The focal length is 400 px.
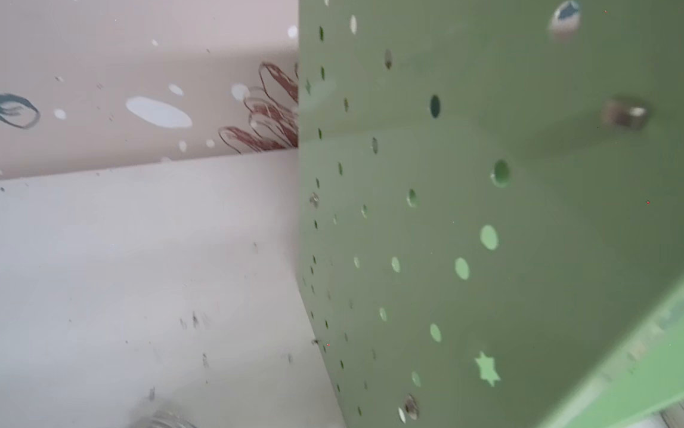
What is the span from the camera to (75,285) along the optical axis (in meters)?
0.330

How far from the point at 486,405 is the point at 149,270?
0.318 m

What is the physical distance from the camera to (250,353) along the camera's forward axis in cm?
30.1

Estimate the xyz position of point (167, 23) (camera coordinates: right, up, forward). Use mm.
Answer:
(-171, 172, 406)

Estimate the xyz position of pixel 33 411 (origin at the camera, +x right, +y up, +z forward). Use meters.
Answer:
(-0.206, -0.123, 0.254)

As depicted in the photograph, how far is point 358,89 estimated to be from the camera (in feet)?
0.520

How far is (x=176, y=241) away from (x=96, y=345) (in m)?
0.112

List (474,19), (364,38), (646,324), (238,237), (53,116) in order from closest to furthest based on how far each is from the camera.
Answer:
(646,324)
(474,19)
(364,38)
(238,237)
(53,116)

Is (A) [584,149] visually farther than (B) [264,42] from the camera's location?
No

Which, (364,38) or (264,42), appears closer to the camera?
(364,38)

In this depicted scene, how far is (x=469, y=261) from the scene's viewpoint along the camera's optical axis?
108 millimetres

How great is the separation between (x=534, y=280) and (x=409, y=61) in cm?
6.8

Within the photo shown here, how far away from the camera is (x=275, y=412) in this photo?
270mm

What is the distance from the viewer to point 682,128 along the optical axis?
5.8 centimetres

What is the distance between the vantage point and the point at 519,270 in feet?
0.299

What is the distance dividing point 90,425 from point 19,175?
307 mm

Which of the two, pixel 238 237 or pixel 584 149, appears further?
pixel 238 237

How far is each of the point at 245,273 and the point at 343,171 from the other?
0.661ft

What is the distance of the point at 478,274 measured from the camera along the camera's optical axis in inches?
4.15

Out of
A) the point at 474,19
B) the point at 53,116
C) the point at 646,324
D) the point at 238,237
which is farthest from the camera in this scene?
the point at 53,116

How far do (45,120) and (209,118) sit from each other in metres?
0.162

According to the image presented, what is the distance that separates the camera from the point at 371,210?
166 mm

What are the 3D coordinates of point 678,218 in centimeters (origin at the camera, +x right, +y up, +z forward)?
(4.9, -0.1, 6.0)
